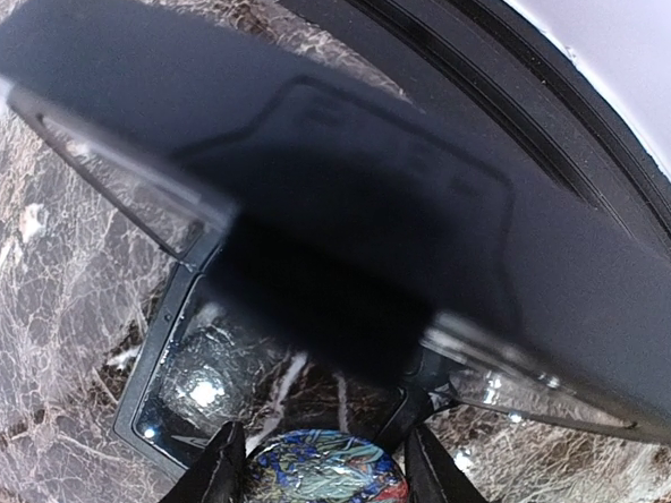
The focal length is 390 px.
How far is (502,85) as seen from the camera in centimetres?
10.2

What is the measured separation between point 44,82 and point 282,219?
97 millimetres

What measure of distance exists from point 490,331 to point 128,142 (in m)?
0.106

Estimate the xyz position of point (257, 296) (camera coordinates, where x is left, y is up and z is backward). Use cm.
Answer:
(2.0, -1.1, -9.7)

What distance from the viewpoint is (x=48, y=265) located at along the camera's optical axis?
104 mm

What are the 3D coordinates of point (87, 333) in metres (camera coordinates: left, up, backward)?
(0.079, -0.027, -0.105)

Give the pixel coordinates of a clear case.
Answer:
[188, 391]

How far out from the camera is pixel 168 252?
99mm

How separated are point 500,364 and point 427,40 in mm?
94

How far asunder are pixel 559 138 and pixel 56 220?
0.160 meters

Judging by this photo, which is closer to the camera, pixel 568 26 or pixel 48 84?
pixel 48 84

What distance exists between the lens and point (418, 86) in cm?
10.5

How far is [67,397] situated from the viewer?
109 millimetres

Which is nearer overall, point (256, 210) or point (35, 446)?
point (256, 210)

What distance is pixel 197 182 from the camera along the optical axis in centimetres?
9.2

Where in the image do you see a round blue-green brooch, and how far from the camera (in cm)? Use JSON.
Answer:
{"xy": [323, 479], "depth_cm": 8.3}

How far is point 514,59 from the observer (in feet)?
0.416

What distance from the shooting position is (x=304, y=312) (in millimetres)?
96

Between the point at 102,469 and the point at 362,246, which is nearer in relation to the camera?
the point at 362,246
